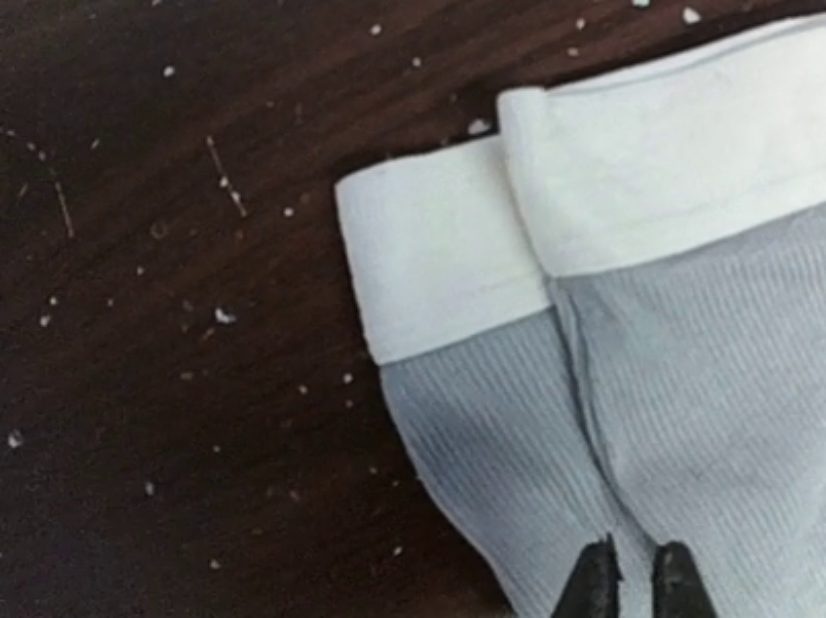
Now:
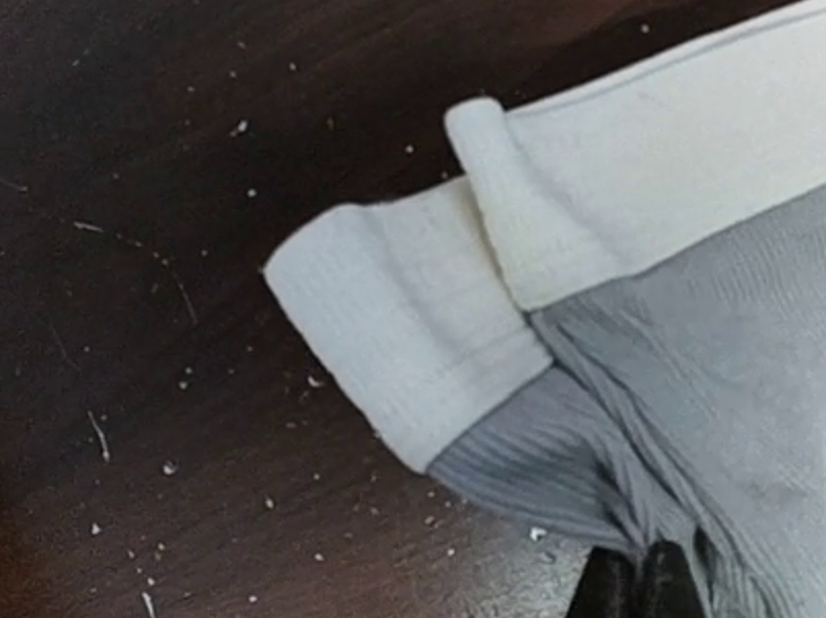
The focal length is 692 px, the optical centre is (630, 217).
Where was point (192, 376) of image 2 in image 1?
[57, 309]
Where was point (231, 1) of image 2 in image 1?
out of view
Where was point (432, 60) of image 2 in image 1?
out of view
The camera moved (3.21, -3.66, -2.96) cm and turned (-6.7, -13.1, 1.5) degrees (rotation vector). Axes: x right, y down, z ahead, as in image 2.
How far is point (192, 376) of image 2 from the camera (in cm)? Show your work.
In image 1: (57, 309)
Lens distortion: too large to triangulate
Depth ≈ 16.2 cm
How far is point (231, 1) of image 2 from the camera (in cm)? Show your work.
In image 1: out of view, so can't triangulate
Depth ≈ 16.5 cm
